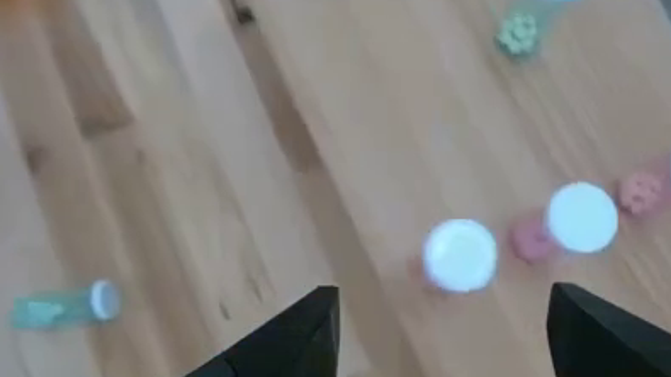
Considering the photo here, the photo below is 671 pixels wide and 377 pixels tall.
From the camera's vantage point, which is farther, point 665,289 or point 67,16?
point 67,16

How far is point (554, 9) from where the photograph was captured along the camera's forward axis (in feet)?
0.759

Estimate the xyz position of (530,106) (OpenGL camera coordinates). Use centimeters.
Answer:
(9.7, 4.1, -26.6)

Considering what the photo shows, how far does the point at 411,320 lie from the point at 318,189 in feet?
0.599

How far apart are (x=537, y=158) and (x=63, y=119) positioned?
13.66 inches

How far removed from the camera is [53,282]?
40.8 centimetres

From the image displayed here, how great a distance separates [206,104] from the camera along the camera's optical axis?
0.431m

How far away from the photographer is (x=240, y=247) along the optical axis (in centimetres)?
40.7

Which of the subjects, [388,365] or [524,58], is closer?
[524,58]

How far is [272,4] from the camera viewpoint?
283 mm

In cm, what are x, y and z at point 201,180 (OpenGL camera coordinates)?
(-9.7, 0.5, -41.9)

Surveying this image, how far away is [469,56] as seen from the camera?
0.273 m

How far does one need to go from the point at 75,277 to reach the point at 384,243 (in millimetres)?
259

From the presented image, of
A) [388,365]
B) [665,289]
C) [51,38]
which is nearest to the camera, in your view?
[665,289]

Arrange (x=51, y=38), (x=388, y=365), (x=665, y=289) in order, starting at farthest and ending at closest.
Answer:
1. (x=51, y=38)
2. (x=388, y=365)
3. (x=665, y=289)

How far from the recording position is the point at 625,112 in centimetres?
26.4

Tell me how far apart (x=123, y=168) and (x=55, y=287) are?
0.315 ft

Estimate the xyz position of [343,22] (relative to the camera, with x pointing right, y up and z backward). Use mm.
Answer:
(5, 82, -279)

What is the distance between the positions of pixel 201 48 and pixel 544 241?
1.014 feet

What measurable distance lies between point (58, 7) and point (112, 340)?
258 millimetres

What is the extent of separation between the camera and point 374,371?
0.384 meters

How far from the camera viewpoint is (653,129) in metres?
0.261
